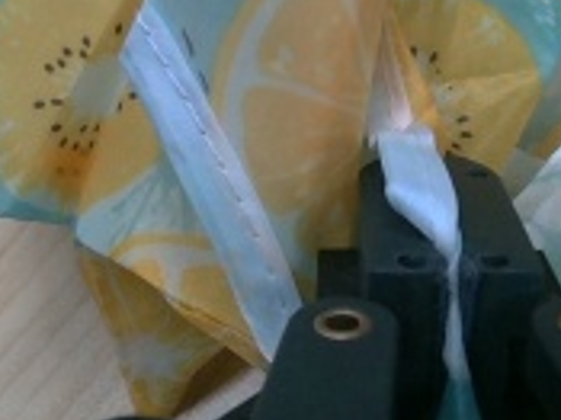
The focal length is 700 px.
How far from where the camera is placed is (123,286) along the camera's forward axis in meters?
0.14

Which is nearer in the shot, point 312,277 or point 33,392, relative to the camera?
point 312,277

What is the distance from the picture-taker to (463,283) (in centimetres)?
8.2

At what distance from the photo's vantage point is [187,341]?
143 millimetres

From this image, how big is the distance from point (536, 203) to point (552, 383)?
0.06 metres

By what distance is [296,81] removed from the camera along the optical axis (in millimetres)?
95

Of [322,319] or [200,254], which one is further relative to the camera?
[200,254]

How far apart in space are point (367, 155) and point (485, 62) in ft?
0.13

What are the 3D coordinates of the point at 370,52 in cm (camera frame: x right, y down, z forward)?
(1.3, -2.2, 9.5)

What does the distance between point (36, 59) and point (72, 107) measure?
0.42 inches

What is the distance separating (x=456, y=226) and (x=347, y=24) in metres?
0.03

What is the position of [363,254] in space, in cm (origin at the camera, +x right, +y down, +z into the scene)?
(1.0, 0.5, 8.3)

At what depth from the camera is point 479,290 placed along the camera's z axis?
7.9 centimetres

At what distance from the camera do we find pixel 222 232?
99 millimetres

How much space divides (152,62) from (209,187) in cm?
1.9

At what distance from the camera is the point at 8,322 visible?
171mm

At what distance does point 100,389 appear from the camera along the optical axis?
0.16 meters

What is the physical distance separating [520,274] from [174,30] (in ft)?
0.19

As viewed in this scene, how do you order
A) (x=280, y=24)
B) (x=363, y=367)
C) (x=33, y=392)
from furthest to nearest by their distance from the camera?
(x=33, y=392)
(x=280, y=24)
(x=363, y=367)

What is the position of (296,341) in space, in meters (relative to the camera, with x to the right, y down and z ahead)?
(0.002, 0.013, 0.071)

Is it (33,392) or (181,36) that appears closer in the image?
(181,36)

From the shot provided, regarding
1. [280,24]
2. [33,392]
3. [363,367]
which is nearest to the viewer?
[363,367]

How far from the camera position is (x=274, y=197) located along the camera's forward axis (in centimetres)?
9.9
